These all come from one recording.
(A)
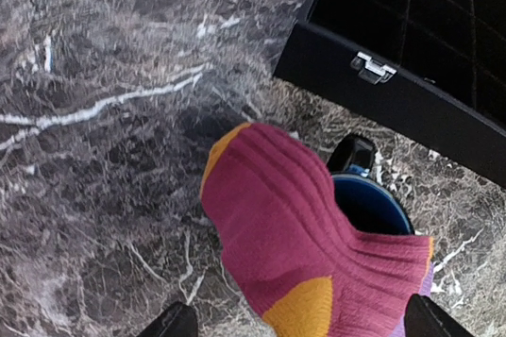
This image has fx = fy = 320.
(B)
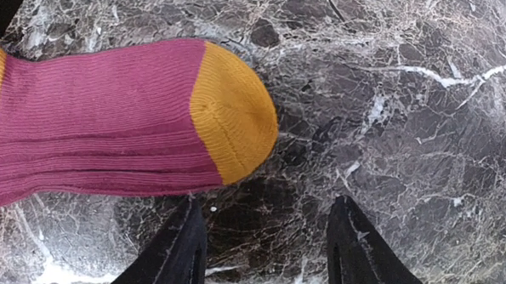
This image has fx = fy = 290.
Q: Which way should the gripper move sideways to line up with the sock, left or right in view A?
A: right
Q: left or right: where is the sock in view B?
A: left
